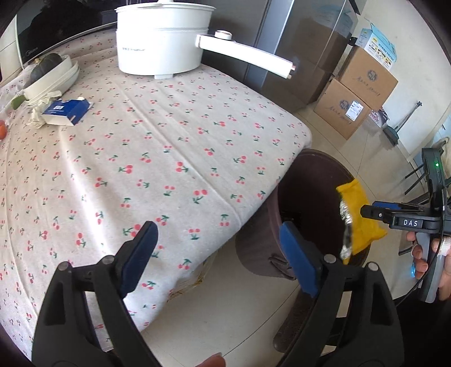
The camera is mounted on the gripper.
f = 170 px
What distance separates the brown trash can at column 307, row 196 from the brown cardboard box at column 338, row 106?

86.2 cm

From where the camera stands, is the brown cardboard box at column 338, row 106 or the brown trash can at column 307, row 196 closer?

the brown trash can

